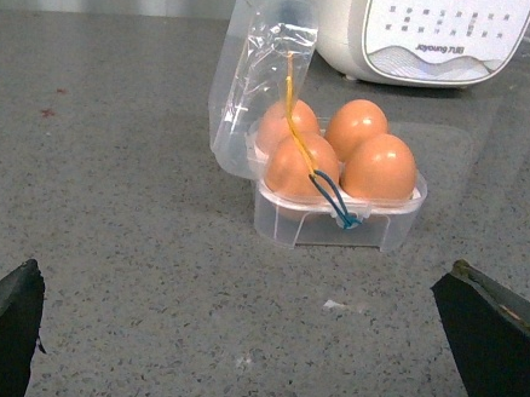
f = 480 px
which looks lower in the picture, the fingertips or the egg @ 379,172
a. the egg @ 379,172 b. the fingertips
b.

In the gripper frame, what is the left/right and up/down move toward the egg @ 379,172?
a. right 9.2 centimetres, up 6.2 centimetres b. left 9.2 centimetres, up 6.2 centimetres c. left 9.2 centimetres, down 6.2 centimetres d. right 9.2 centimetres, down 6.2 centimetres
d.

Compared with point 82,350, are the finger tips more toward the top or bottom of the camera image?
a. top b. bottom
a.

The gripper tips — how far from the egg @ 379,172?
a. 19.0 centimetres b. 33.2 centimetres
a.

